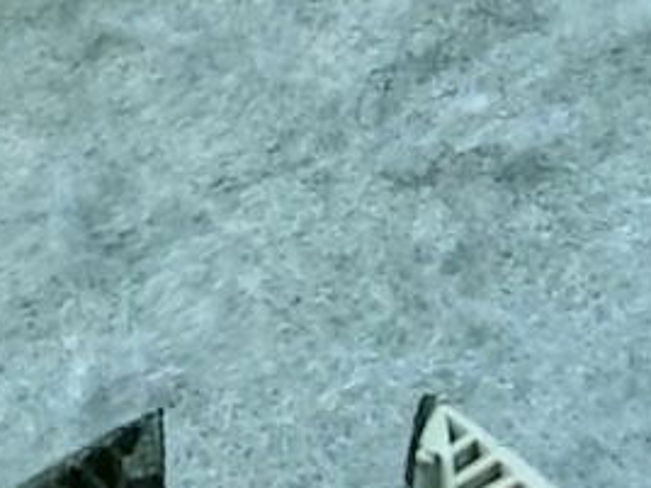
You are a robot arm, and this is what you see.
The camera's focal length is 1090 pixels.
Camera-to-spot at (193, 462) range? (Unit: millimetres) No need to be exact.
~181 millimeters
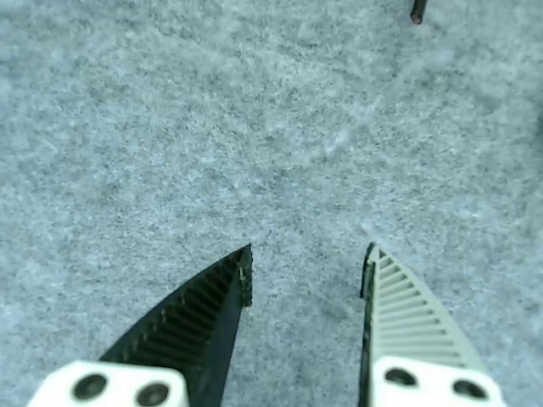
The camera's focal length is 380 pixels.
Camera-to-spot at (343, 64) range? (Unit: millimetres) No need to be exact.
~134 millimeters
